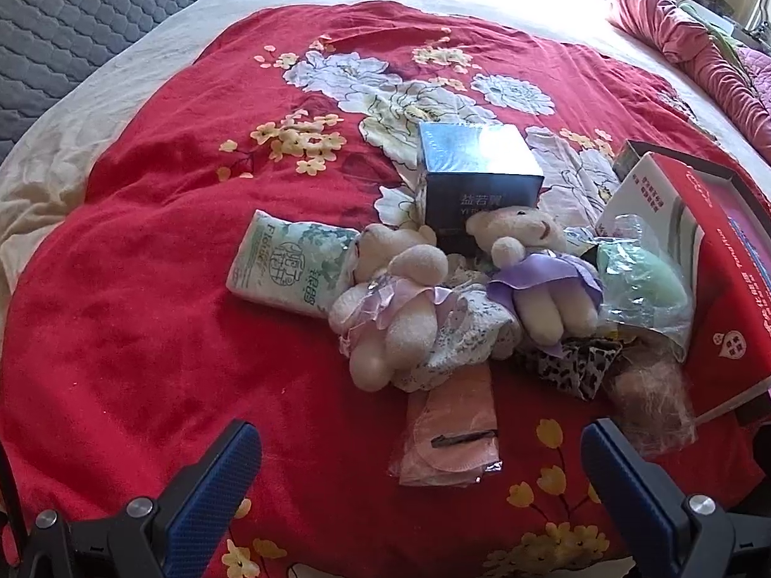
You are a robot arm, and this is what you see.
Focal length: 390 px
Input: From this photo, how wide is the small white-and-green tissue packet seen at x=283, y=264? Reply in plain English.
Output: About 5 centimeters across.
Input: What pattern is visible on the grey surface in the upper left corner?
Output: A quilted pattern
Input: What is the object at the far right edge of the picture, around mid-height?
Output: A red and white open box
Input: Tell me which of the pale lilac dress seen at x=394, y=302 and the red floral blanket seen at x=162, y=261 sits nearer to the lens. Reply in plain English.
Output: The pale lilac dress is in front.
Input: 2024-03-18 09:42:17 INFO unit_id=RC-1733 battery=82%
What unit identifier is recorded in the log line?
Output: RC-1733
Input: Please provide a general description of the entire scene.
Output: Two small plush bears in dresses lie among boxes, a soft packet and several plastic-wrapped items on a red floral cloth. The cloth is spread over a pale surface, with a grey quilted surface at the upper left and pink fabric at the upper right. The two jaws of a gripper are visible at the bottom of the picture.
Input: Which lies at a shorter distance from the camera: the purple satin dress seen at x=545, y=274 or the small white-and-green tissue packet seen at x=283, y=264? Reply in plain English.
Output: The purple satin dress, by the look of it.
